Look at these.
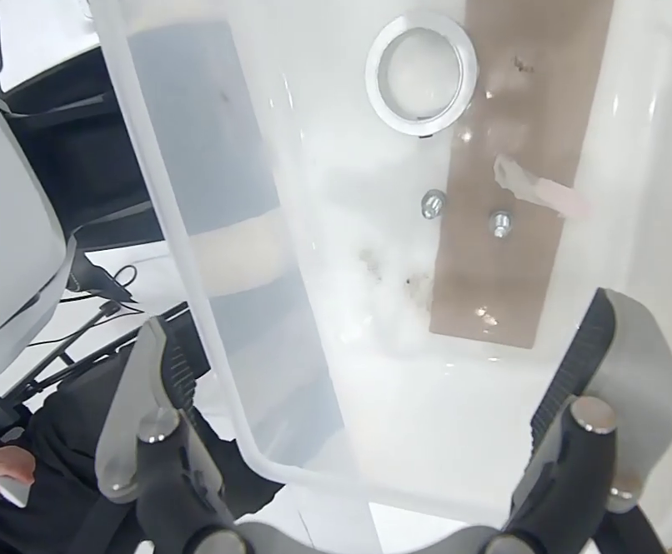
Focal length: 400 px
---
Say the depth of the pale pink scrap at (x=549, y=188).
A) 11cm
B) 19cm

B)

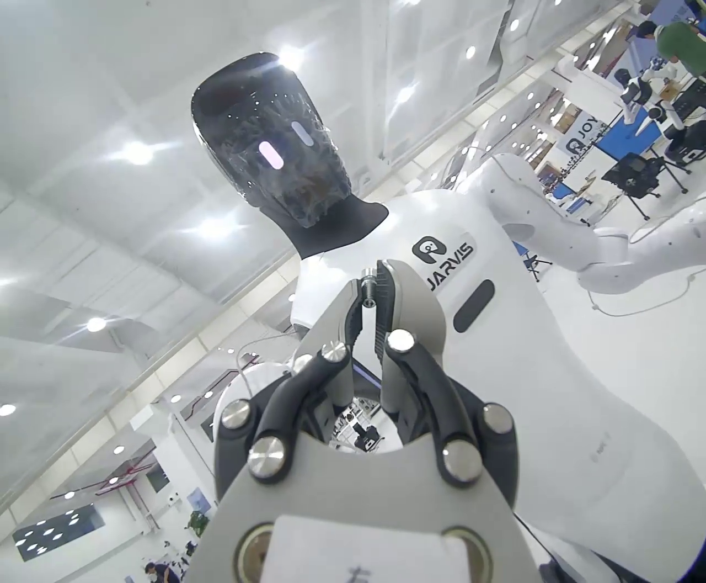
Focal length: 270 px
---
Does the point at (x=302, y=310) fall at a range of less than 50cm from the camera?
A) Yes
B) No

A)

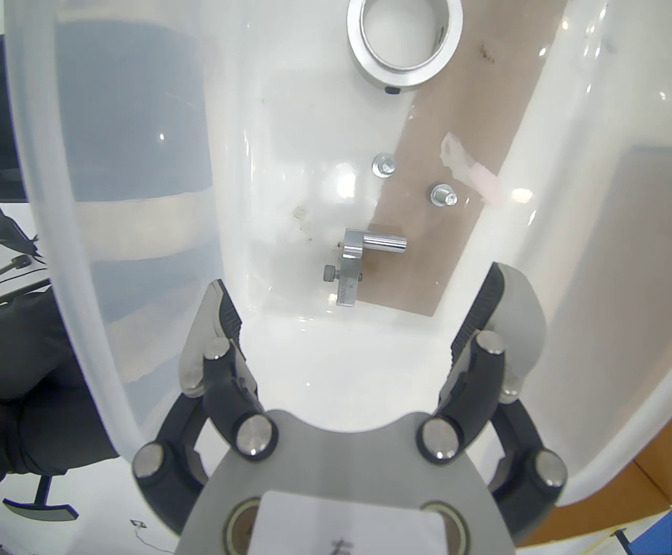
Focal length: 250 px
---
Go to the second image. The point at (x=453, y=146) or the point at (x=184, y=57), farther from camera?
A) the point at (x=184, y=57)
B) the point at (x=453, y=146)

B)

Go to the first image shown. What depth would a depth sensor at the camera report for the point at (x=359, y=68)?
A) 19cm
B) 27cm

A)

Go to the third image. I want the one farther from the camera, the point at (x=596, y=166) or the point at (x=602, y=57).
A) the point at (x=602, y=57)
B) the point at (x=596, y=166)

B)

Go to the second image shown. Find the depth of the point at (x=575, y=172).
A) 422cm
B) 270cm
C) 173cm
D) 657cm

A)

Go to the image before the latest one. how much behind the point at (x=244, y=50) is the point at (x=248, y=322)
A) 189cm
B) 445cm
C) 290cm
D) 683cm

A)

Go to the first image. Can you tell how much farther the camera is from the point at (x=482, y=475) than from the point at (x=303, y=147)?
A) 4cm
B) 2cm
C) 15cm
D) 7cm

D)

